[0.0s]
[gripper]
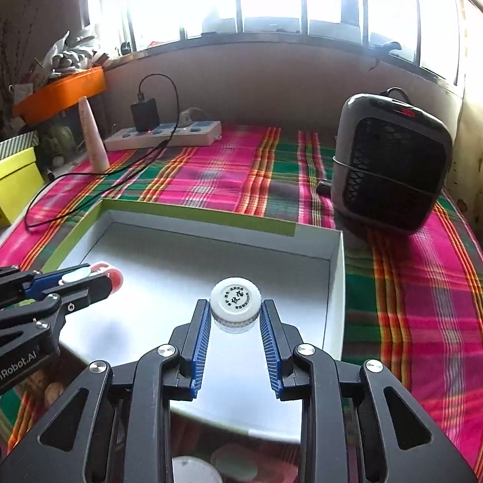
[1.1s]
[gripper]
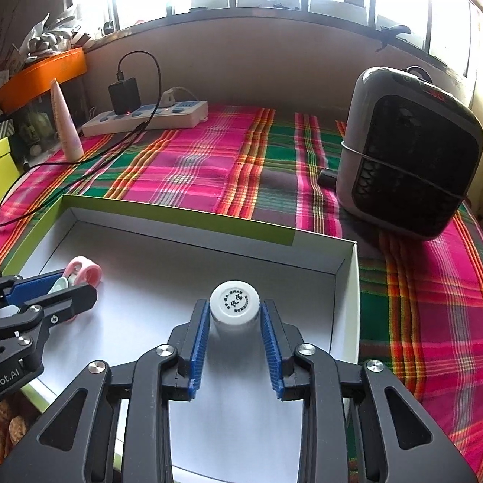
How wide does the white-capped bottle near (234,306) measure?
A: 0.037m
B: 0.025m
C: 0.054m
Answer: B: 0.025m
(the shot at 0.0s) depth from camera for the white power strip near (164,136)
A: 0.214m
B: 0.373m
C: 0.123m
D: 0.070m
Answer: B: 0.373m
